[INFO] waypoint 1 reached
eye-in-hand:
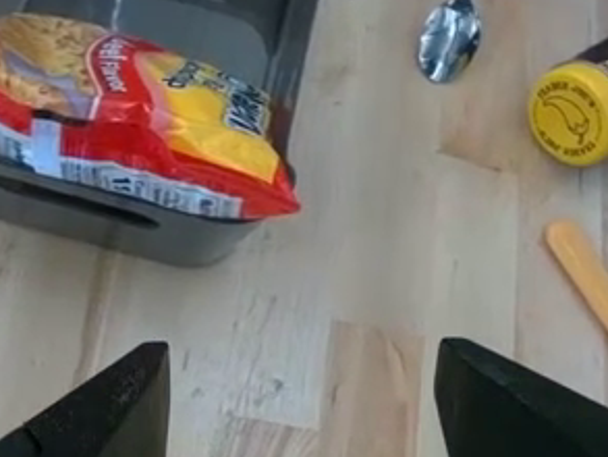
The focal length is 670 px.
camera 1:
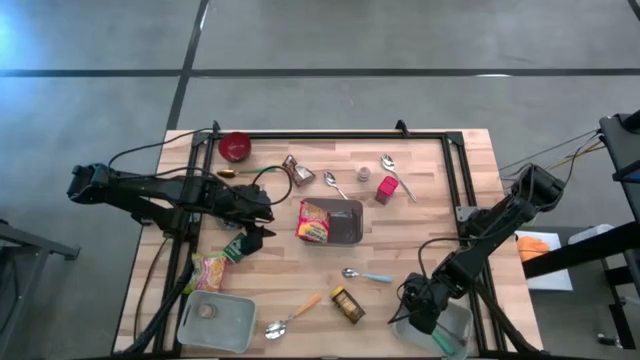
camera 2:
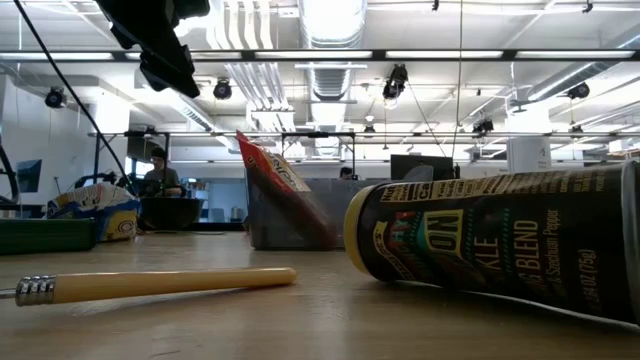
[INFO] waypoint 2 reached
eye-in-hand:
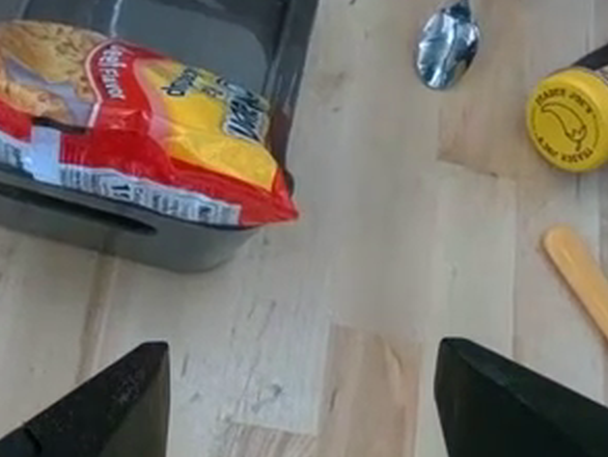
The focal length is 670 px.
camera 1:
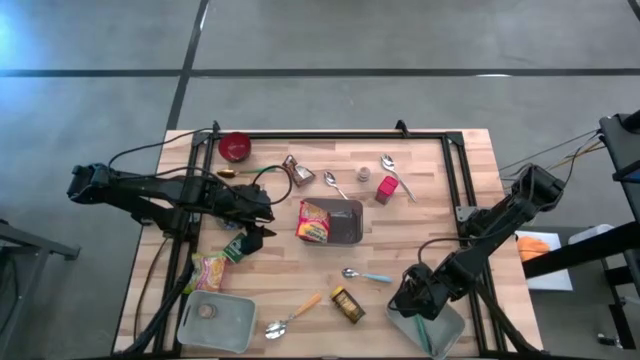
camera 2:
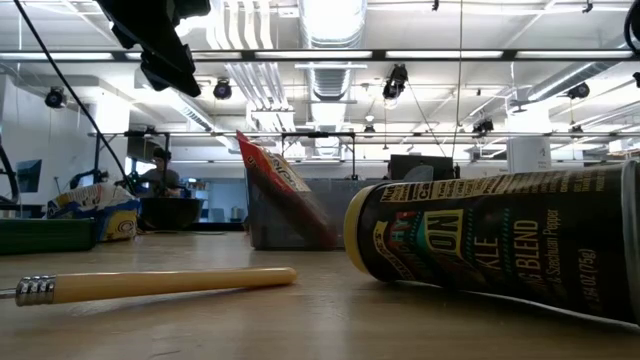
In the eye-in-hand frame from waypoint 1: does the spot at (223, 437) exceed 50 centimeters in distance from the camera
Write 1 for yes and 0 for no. 0
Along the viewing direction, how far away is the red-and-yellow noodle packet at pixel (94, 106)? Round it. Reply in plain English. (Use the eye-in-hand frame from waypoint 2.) Approximately 19 centimeters.
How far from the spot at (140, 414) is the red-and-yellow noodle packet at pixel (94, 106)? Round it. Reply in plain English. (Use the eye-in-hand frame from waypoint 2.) About 13 centimeters apart.
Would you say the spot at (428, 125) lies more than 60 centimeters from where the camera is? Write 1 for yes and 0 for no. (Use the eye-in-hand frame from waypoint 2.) 0
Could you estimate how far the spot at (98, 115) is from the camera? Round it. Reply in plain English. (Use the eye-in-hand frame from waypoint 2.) Somewhere near 19 centimeters.
